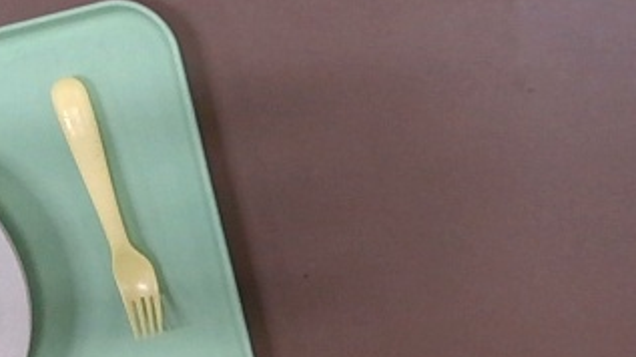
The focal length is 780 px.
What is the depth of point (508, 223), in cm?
43.7
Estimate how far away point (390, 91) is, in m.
0.428
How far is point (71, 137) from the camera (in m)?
0.450
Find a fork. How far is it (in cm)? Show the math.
Position in the image: (135, 273)
Endpoints: (65, 79), (154, 333)
Apparent size = sqrt((154 - 65)^2 + (333 - 79)^2) = 269 px
True size ≈ 15.9 cm
Distance from the camera = focal length * true size / apparent size = 780 * 15.9 / 269 = 46.1 cm
